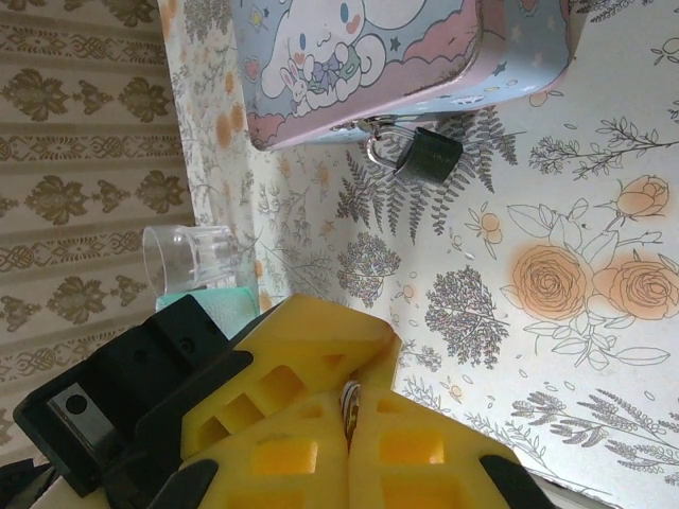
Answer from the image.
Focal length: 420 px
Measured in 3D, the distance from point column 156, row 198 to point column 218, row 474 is 65 cm.
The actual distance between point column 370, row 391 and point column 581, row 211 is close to 16 cm.
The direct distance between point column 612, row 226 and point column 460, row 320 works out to 10 cm.
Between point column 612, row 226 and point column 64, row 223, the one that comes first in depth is point column 612, row 226.
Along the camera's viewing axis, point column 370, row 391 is 9 cm out.
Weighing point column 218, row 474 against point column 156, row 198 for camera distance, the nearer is point column 218, row 474.
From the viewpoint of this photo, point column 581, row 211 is 19 cm away.
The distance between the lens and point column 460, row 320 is 26 cm.
